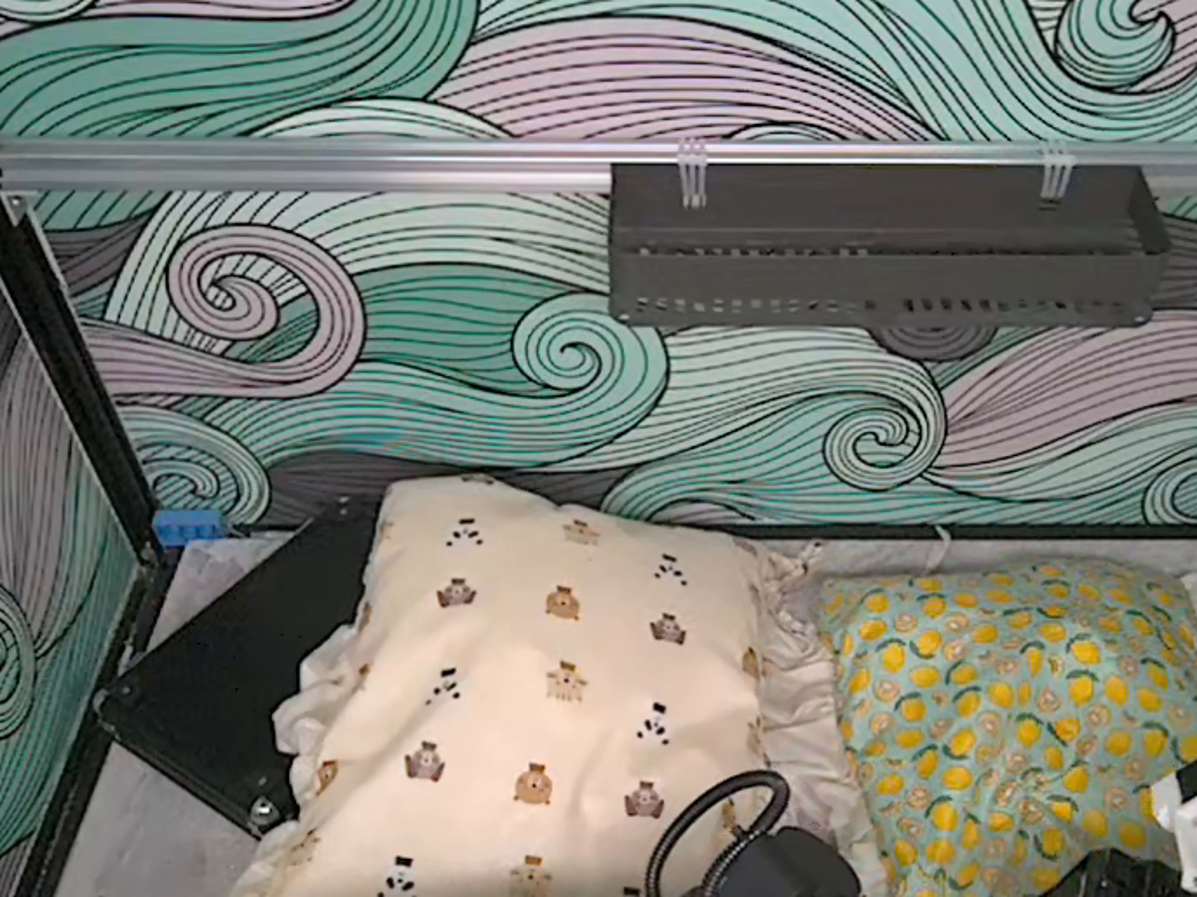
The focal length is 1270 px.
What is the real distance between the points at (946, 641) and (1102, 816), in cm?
17.8
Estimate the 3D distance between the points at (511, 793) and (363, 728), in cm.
11.9
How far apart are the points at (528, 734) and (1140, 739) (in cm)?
46.9
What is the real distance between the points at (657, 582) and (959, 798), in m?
0.294
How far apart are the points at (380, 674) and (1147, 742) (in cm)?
58.9
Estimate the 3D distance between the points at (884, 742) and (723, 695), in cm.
13.1
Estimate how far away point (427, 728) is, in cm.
90.8
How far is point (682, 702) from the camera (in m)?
0.989
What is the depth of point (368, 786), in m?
0.882
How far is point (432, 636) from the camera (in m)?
0.949
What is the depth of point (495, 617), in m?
0.957
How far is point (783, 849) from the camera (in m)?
0.683
